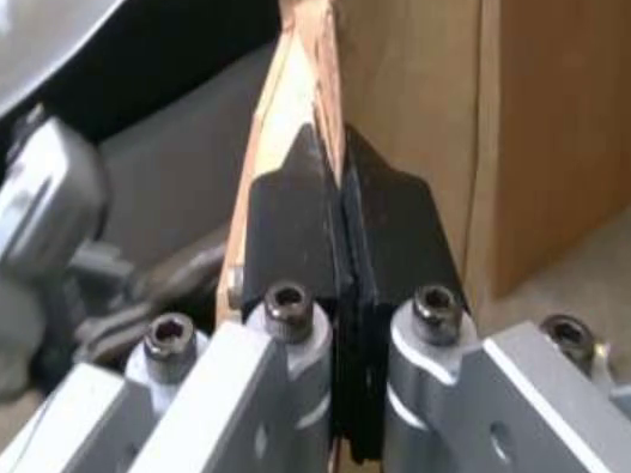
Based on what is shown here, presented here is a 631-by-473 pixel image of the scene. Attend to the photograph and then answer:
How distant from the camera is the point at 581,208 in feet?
2.729

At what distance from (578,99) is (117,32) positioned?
630mm

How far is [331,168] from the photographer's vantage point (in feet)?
0.422

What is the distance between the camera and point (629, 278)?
811 millimetres

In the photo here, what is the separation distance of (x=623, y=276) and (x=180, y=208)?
664 mm

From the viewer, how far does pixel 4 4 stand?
701 mm

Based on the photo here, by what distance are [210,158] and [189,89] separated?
0.095m

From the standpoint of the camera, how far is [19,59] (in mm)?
738

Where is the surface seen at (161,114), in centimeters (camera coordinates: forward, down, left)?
(90.6, -14.6, 24.8)

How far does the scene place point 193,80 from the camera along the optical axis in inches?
36.10

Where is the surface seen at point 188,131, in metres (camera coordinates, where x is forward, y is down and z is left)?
(0.920, -0.127, 0.206)

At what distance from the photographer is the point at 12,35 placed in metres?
0.720

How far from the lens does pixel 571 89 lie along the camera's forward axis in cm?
71.4

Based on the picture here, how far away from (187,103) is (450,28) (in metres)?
0.813

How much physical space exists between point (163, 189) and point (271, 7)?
283mm

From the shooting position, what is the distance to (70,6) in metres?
0.735

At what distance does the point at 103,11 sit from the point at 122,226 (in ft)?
0.885

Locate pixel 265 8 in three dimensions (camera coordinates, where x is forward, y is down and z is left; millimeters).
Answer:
(923, -278, 83)
